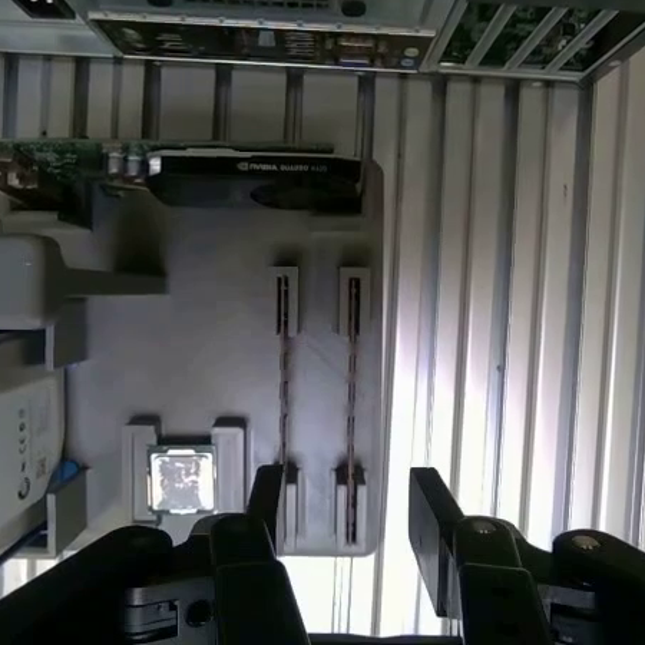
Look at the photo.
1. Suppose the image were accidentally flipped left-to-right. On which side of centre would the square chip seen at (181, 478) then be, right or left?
right
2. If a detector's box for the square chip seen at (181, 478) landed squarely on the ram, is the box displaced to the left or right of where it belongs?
right
